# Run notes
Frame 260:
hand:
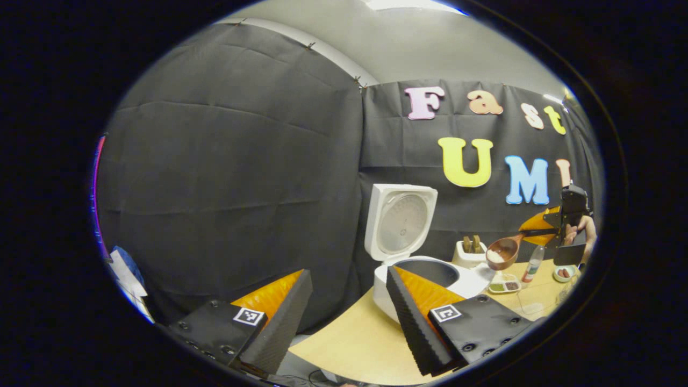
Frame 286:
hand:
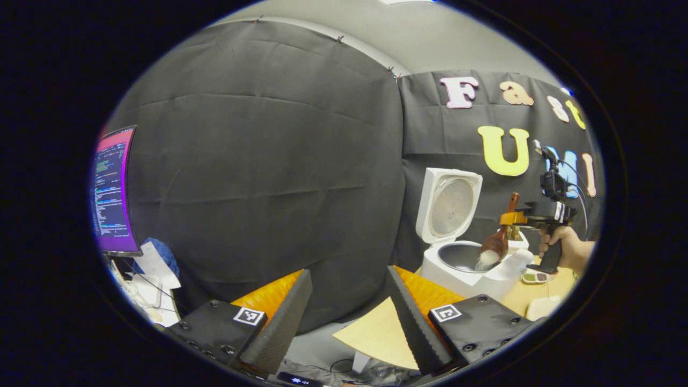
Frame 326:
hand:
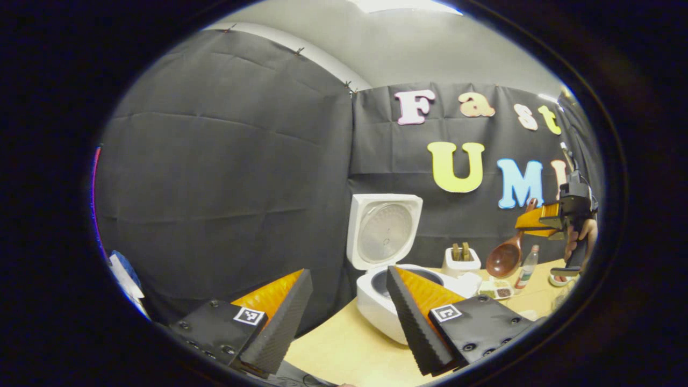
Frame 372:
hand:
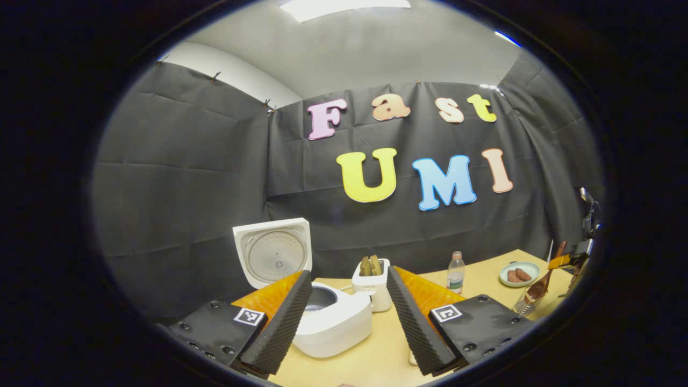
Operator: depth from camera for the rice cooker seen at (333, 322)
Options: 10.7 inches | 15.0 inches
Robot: 10.7 inches
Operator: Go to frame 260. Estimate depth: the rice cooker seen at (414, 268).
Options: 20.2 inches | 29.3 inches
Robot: 20.2 inches
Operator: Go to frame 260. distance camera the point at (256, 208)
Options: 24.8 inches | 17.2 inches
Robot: 24.8 inches
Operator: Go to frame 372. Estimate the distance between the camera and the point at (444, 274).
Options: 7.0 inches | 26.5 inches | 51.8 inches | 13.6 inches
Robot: 26.5 inches
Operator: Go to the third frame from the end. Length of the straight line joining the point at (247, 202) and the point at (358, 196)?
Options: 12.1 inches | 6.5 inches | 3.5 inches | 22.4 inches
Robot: 22.4 inches
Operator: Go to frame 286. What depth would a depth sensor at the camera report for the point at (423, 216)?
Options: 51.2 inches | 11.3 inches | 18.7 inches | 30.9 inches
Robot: 18.7 inches
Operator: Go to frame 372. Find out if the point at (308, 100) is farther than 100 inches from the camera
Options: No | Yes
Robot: No
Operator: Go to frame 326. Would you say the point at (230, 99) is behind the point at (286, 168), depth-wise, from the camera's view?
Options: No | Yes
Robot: No
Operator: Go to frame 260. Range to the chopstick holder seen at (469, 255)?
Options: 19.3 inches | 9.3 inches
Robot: 19.3 inches
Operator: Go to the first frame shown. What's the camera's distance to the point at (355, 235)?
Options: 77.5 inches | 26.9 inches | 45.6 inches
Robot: 45.6 inches
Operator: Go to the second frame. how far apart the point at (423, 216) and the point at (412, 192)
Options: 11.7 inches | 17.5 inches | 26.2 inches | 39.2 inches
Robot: 26.2 inches
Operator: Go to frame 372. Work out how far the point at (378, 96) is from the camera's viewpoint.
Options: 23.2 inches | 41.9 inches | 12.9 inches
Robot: 41.9 inches
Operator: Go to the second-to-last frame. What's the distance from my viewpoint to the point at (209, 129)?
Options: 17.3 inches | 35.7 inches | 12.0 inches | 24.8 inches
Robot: 17.3 inches
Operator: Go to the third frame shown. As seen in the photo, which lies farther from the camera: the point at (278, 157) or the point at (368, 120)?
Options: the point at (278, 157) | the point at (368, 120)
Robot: the point at (368, 120)
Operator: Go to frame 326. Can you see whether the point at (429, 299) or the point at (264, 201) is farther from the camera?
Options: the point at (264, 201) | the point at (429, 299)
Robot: the point at (264, 201)
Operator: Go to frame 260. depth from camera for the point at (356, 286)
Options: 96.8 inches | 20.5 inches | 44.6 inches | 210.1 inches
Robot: 44.6 inches
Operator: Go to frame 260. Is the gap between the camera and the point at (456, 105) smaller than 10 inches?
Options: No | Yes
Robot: No
